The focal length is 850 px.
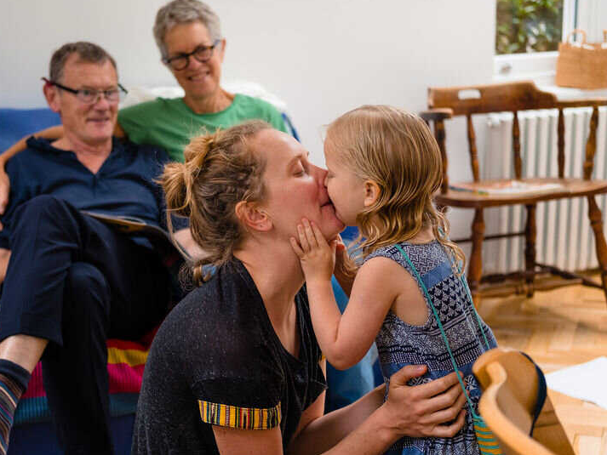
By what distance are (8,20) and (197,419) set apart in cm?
228

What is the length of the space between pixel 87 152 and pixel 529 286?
2.02 meters

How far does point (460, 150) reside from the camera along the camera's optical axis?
3.77 m

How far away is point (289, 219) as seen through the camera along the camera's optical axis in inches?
49.3

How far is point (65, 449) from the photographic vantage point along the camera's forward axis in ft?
6.43

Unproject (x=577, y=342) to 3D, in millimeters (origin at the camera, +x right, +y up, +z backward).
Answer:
(1032, -433, -3254)

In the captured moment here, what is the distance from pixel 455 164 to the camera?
3.77 meters

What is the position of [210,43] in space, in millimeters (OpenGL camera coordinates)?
(-303, 600, -2774)

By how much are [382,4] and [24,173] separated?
1.69 meters

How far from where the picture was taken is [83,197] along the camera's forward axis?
8.40 feet

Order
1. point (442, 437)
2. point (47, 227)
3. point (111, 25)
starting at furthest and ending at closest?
point (111, 25) > point (47, 227) > point (442, 437)

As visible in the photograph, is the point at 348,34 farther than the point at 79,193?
Yes

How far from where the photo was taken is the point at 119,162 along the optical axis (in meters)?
2.68

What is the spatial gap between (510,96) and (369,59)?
589 millimetres

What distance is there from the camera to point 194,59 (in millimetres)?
2730

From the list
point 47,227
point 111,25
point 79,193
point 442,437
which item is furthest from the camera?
point 111,25

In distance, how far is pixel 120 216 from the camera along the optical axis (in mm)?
2450

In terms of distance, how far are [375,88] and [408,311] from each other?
2387mm

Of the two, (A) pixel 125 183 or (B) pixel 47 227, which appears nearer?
(B) pixel 47 227

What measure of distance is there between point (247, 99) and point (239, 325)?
1.85 metres

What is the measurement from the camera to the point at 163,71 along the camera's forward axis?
3.22 m

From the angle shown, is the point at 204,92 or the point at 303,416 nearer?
the point at 303,416

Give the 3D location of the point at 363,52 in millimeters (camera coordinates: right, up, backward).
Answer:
(246, 725, -3535)
